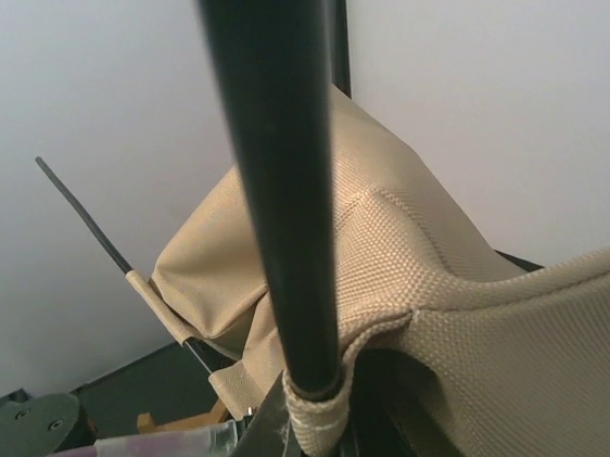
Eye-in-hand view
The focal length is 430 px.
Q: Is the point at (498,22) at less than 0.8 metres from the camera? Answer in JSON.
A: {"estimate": true}
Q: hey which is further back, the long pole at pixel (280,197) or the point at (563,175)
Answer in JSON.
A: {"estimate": "point at (563,175)"}
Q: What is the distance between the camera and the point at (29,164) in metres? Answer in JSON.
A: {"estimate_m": 0.624}
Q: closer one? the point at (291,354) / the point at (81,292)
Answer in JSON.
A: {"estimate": "point at (291,354)"}
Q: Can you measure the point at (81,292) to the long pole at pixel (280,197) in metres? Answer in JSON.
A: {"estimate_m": 0.786}
